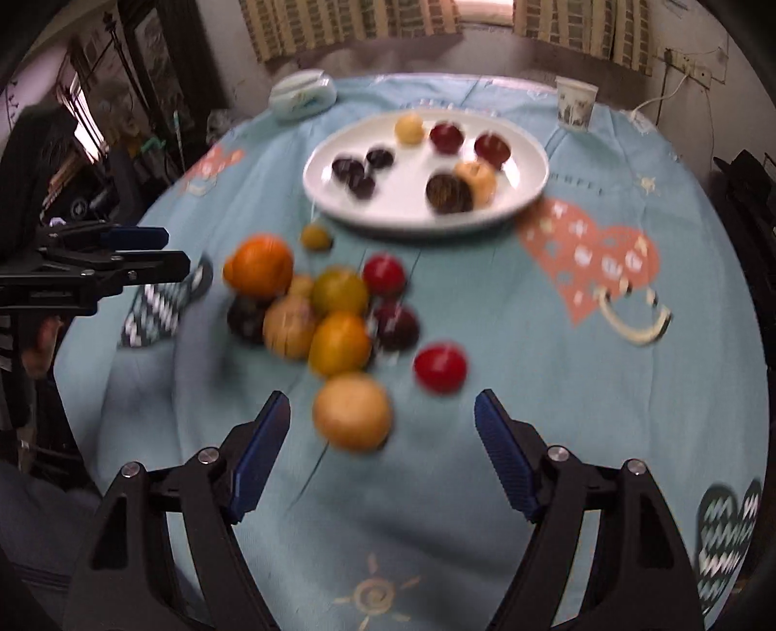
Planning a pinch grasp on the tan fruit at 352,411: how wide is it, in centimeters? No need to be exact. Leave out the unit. 5
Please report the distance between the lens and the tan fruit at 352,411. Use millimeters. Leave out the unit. 149
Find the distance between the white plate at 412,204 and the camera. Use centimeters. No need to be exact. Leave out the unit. 26
